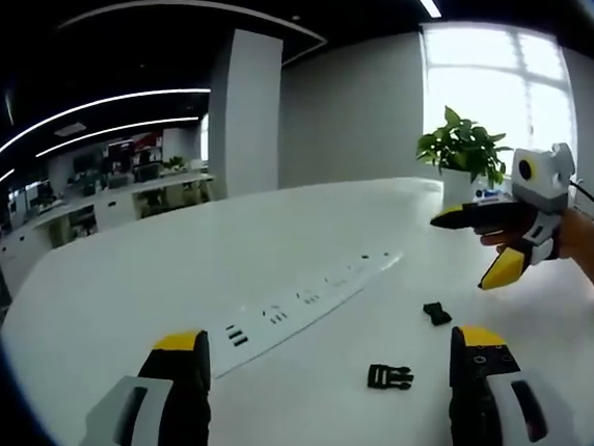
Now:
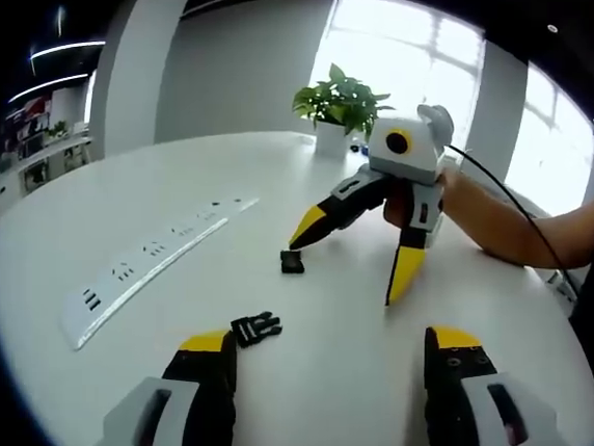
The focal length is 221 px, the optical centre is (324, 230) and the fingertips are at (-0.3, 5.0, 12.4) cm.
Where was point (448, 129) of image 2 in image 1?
[569, 165]
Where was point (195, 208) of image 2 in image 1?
[344, 259]
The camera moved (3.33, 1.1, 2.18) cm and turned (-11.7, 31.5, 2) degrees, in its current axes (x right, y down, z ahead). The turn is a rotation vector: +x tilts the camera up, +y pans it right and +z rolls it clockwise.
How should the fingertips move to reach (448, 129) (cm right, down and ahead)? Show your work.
Match in image 1: (569, 165)
Lens distortion: too large to triangulate
Estimated depth ≈ 18.2 cm
Right of the camera ≈ 12.6 cm
Down from the camera ≈ -10.3 cm
Offset = (right, down, depth) - fingertips = (12.6, -10.3, 18.2) - (-0.3, 5.0, 12.4) = (12.9, -15.3, 5.8) cm
Between the fingers? no
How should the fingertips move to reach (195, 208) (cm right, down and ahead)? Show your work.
Match in image 1: (344, 259)
Lens distortion: too large to triangulate
Estimated depth ≈ 25.2 cm
Right of the camera ≈ -16.9 cm
Down from the camera ≈ -2.9 cm
Offset = (right, down, depth) - fingertips = (-16.9, -2.9, 25.2) - (-0.3, 5.0, 12.4) = (-16.6, -7.9, 12.8) cm
Between the fingers? no
